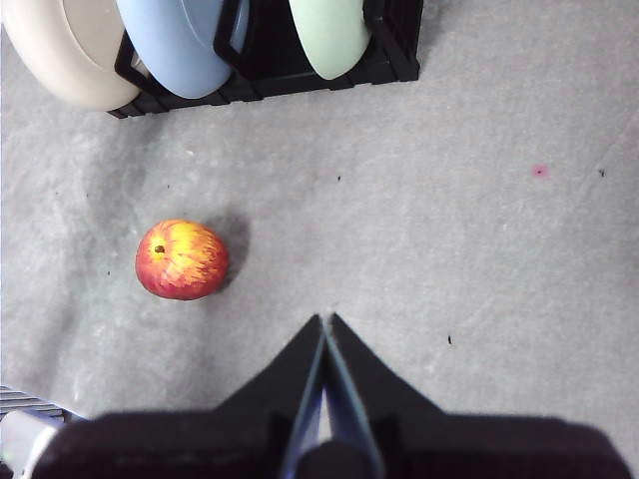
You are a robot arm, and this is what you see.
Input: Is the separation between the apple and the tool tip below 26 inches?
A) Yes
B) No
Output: A
